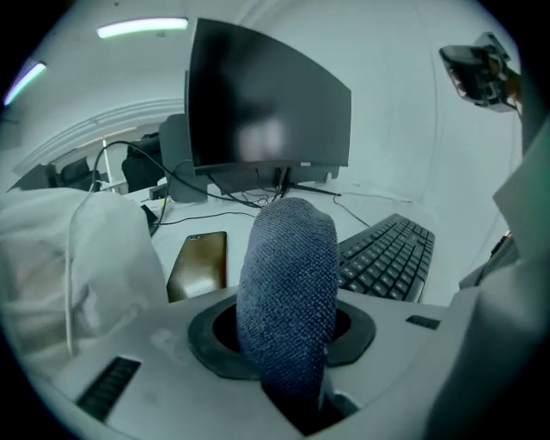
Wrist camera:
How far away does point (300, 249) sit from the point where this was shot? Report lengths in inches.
approx. 2.6 inches
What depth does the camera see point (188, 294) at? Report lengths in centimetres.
approx. 11.0 centimetres
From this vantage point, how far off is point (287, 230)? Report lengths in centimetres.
approx. 7.3 centimetres
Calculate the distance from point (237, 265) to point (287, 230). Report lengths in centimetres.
approx. 12.2 centimetres
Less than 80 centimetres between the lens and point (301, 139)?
yes
